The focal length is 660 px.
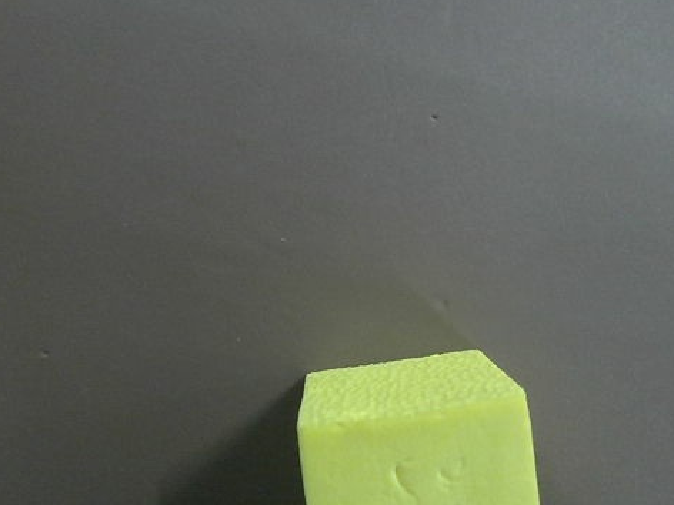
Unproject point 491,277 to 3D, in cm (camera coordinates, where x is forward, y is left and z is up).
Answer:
(22.9, -5.4, -0.9)

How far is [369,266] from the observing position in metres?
0.23

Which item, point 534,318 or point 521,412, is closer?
point 521,412

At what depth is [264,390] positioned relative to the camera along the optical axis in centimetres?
23.0

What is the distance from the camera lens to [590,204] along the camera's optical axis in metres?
0.23

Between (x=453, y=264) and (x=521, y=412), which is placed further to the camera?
(x=453, y=264)

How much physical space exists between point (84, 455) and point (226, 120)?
12.3 cm

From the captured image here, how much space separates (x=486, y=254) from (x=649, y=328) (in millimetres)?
64

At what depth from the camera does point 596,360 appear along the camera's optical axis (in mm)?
230

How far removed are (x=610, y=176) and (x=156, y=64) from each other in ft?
0.53

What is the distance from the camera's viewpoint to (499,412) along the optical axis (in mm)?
170

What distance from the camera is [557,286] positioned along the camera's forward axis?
9.02 inches

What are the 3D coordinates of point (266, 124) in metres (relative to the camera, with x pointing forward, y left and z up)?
(0.228, 0.024, 0.044)

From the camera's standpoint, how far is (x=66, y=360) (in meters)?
0.23

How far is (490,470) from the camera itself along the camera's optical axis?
0.560 feet

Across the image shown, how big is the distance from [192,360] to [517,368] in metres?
0.11

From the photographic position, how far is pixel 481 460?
17.1 cm

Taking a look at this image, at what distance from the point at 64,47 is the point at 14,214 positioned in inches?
2.31

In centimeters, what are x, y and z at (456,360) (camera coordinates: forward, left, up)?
(21.9, -3.9, -3.6)

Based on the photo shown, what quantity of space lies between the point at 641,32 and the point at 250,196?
0.488 feet
